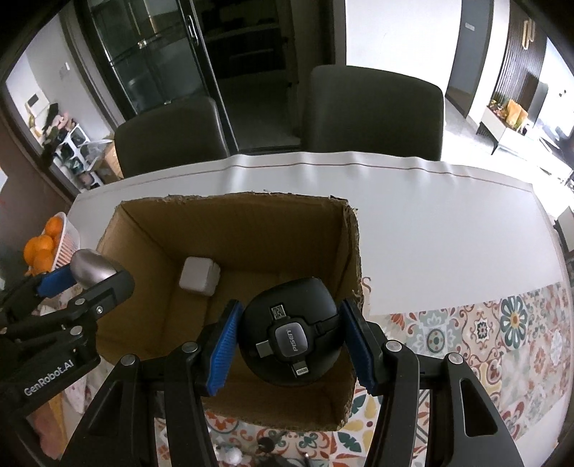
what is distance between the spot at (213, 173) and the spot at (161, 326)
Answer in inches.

approximately 11.7 in

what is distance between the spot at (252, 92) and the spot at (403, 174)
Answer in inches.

approximately 93.9 in

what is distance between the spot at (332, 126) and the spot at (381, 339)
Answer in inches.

approximately 21.7 in

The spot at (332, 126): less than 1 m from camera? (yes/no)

yes

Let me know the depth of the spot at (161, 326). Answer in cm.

approximately 25.9 cm

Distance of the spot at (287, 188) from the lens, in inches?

approximately 14.3 in

